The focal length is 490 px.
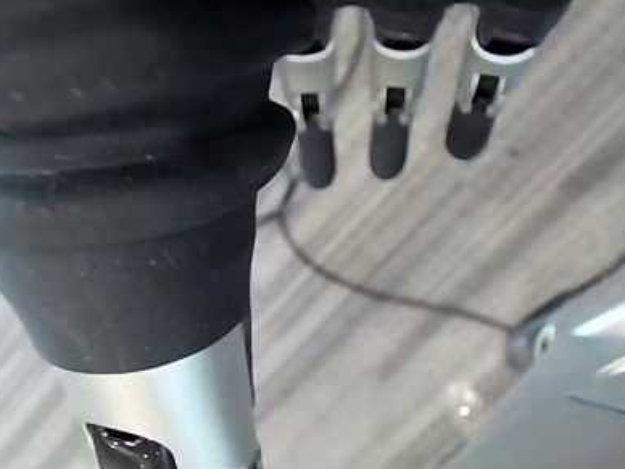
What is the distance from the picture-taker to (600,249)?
473mm

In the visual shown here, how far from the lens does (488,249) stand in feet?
1.693

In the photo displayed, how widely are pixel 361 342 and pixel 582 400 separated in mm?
407

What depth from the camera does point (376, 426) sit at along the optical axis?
21.46 inches

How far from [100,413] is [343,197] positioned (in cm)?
52.4

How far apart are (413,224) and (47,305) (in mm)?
511

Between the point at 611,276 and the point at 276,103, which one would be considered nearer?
the point at 276,103

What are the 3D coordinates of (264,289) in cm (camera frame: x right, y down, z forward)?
(-5.9, 7.0, 61.8)

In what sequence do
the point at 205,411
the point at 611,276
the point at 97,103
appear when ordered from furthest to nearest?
the point at 611,276 > the point at 205,411 > the point at 97,103

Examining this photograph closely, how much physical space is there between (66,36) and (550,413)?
174 mm

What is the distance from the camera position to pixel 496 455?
0.523 ft

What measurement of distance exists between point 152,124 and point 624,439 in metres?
0.140

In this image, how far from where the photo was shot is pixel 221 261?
6.8 centimetres

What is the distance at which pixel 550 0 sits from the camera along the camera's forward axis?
0.089 m

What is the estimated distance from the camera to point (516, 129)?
20.44 inches

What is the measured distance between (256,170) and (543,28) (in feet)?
0.291

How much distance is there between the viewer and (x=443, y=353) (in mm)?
523

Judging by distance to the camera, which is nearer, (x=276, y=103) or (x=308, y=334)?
(x=276, y=103)

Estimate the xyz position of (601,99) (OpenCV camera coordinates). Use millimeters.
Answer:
(301, -141, 490)

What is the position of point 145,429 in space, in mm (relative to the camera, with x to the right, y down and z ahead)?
(-25, 29, 74)

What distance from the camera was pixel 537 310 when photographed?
48.9 centimetres

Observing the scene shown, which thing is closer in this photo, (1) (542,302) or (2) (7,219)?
(2) (7,219)

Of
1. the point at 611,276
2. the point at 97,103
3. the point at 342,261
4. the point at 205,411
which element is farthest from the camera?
the point at 342,261
